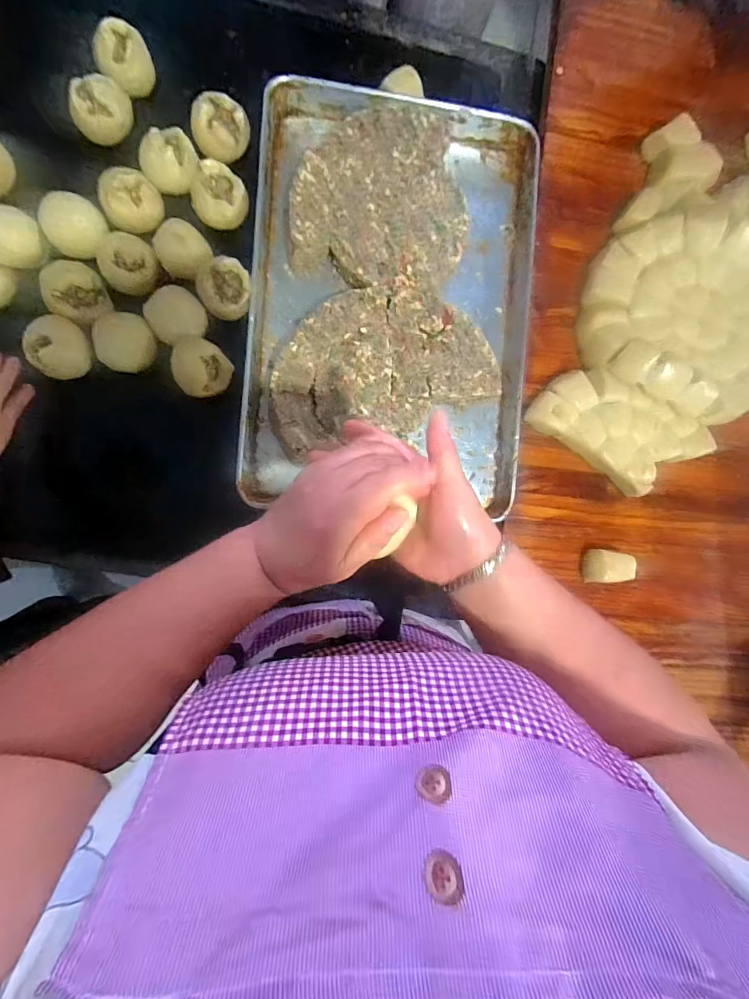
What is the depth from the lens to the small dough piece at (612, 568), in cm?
62.5
